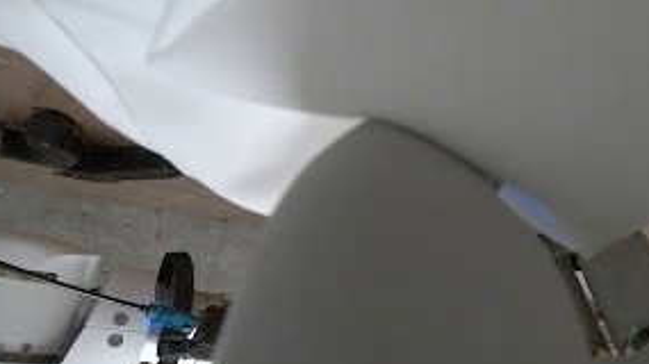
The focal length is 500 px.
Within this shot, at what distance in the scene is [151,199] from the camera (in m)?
0.720

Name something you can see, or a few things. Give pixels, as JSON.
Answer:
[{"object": "white napkin", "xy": [515, 5]}]

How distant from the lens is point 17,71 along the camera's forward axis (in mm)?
303

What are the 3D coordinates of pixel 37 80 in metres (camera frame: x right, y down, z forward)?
(-0.140, -0.045, 0.308)

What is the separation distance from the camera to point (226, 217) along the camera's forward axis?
81.3cm

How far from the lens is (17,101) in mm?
357

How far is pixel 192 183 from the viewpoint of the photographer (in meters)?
0.548

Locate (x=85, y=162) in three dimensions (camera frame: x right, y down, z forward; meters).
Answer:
(-0.174, -0.011, 0.446)

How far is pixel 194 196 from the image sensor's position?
644 mm

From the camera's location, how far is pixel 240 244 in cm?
89.3

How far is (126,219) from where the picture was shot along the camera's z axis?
2.697 ft
